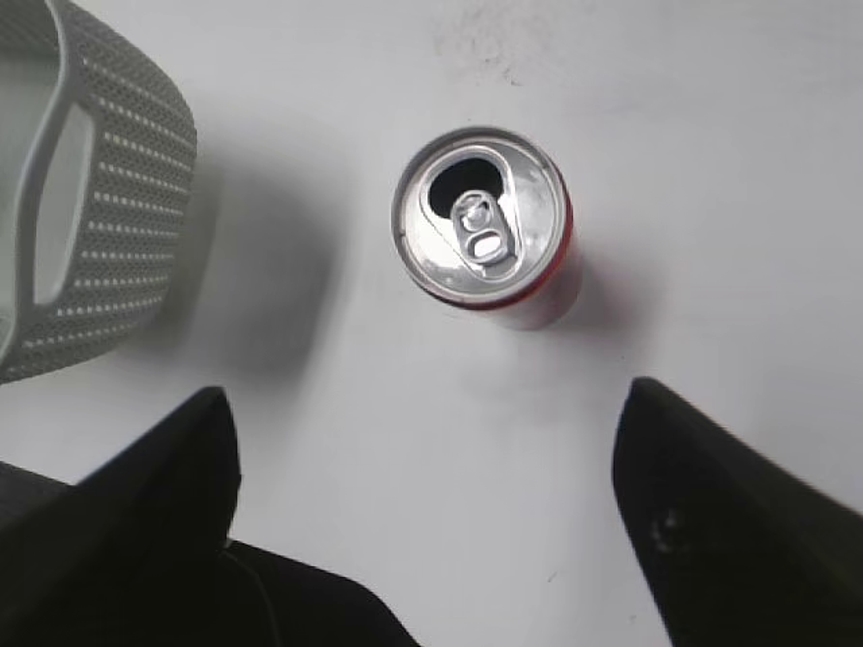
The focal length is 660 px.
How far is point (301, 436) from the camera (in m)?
0.333
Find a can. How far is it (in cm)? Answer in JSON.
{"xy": [483, 228], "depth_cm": 17.8}
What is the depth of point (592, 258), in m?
0.307
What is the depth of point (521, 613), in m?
0.301
